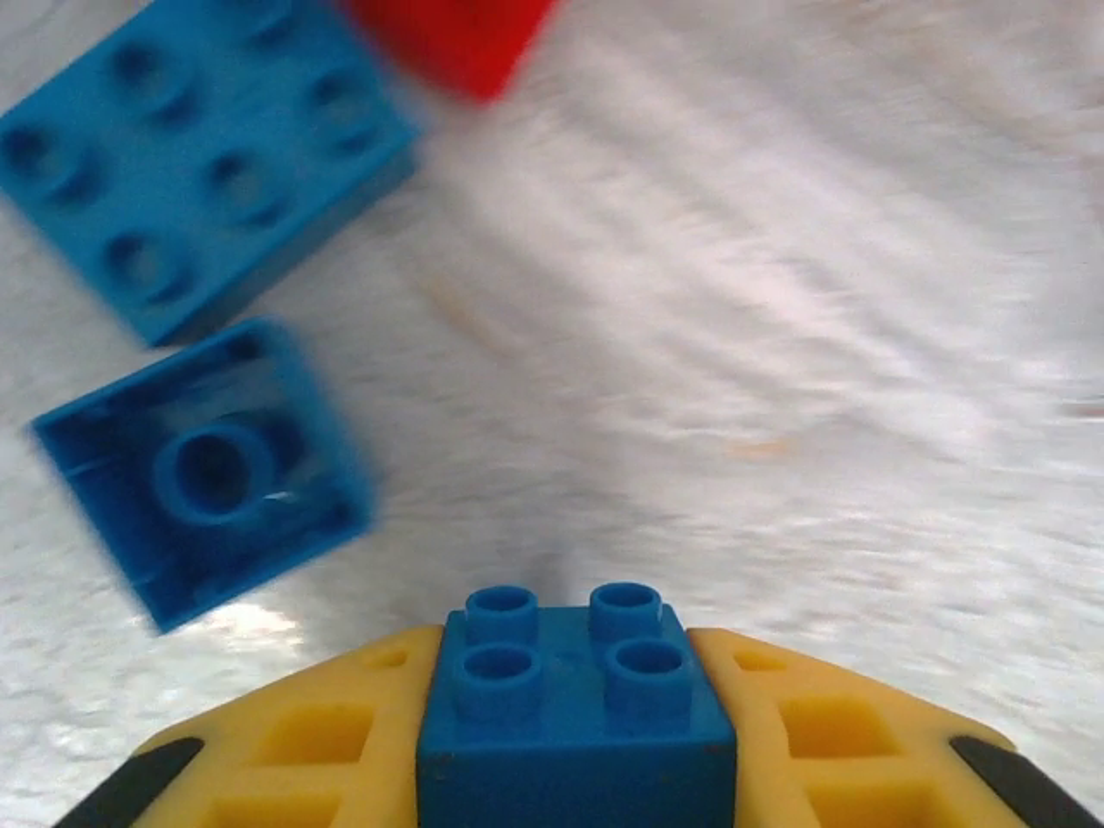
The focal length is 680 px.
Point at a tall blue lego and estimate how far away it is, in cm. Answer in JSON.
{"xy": [213, 470], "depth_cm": 9.3}
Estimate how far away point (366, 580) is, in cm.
11.5
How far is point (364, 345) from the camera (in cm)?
11.1
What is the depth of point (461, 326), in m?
0.113
